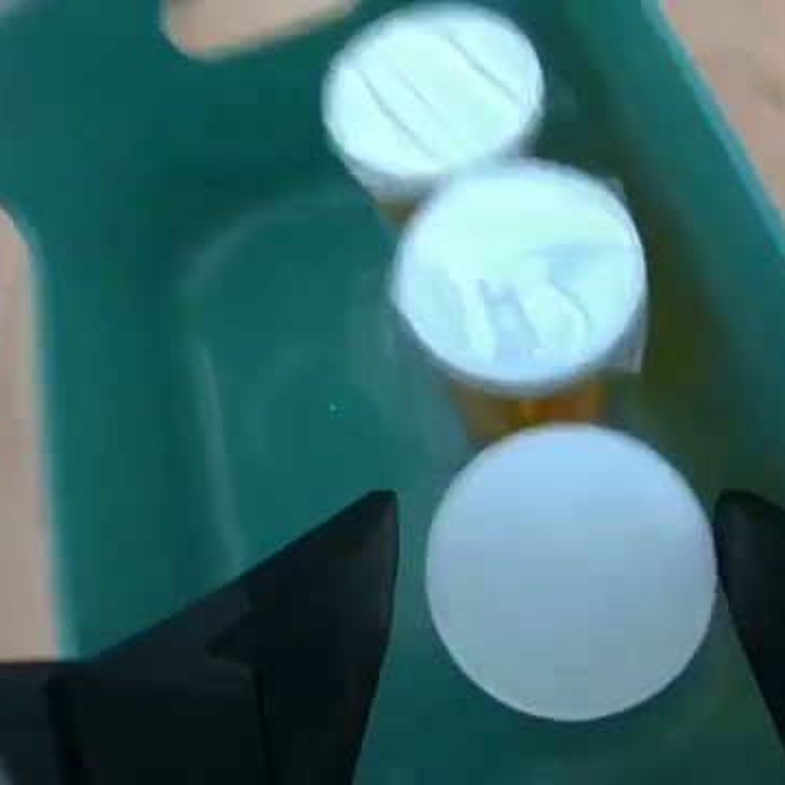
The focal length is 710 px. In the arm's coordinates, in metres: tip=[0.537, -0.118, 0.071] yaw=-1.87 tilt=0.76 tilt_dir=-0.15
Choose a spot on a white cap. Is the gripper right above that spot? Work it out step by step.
White cap: pixel (568, 541)
Spot straight below the gripper: (556, 516)
Gap right in the image ≈ 0.001 m
Gap up in the image ≈ -0.004 m
Image right, in the arm's axes = (cos(yaw), sin(yaw)) = (cos(-1.87), sin(-1.87)) = (-0.295, -0.956)
Image up, in the arm's axes = (-sin(yaw), cos(yaw)) = (0.956, -0.295)
Move = gap right × image right + gap up × image up = 0.001 × (-0.295, -0.956) + (-0.004) × (0.956, -0.295) = (-0.004, 0.000) m
Goal = tip + move = (0.537, -0.118) + (-0.004, 0.000) = (0.533, -0.118) m
Distance to move = √((-0.004)² + 0.000²) = 0.004 m
Lined up (within 0.02 m)? 0.004 < 0.02, so yes
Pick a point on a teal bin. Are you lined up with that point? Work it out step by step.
Teal bin: pixel (245, 395)
Spot straight below the gripper: (556, 516)
Gap right in the image ≈ -0.089 m
Gap up in the image ≈ 0.052 m
Image right, in the arm's axes = (cos(yaw), sin(yaw)) = (cos(-1.87), sin(-1.87)) = (-0.295, -0.956)
Image up, in the arm's axes = (-sin(yaw), cos(yaw)) = (0.956, -0.295)
Move = gap right × image right + gap up × image up = -0.089 × (-0.295, -0.956) + 0.052 × (0.956, -0.295) = (0.076, 0.070) m
Goal = tip + move = (0.537, -0.118) + (0.076, 0.070) = (0.613, -0.048) m
Distance to move = √(0.076² + 0.070²) = 0.103 m
Lined up (within 0.02 m)? 0.103 ≥ 0.02, so no
